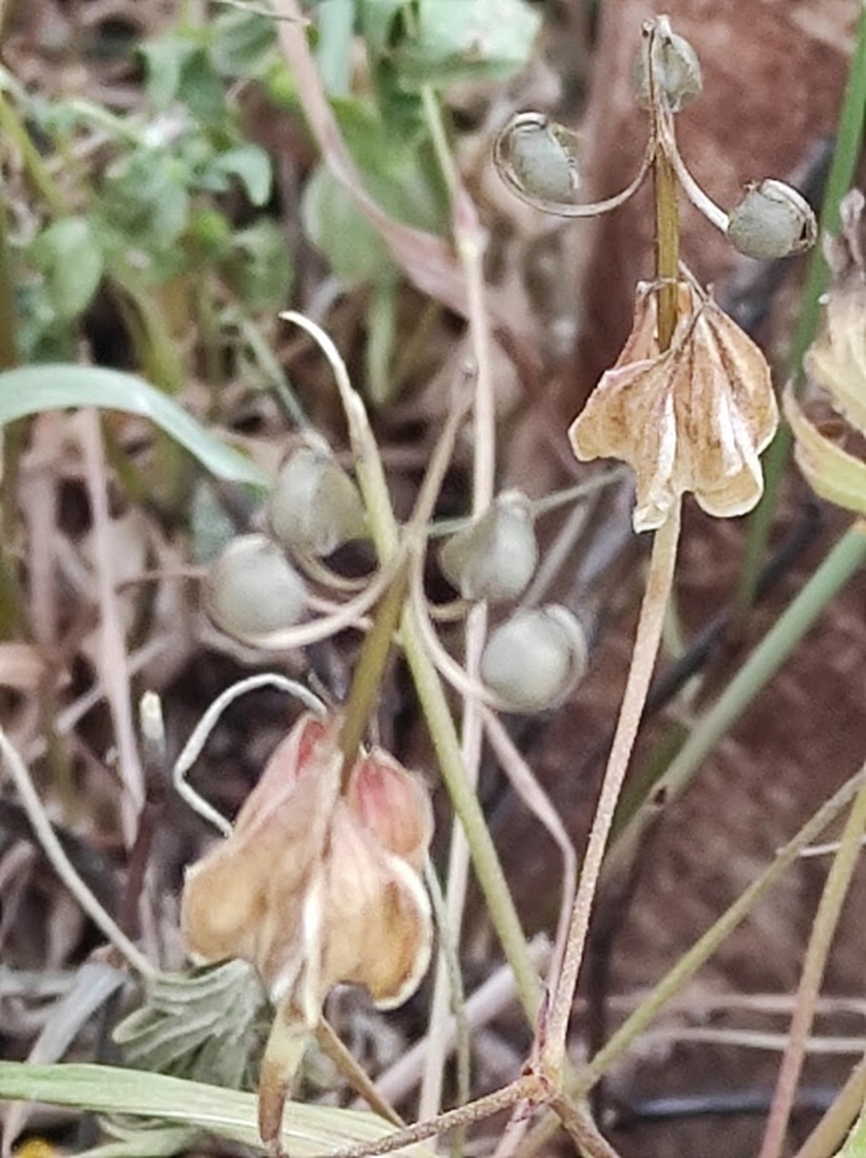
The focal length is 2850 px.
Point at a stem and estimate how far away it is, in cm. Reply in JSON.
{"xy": [611, 784], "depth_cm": 8.1}
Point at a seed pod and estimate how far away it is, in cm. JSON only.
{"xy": [494, 551], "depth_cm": 7.7}
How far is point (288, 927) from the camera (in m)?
0.077
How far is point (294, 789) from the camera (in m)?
0.077
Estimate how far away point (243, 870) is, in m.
0.078
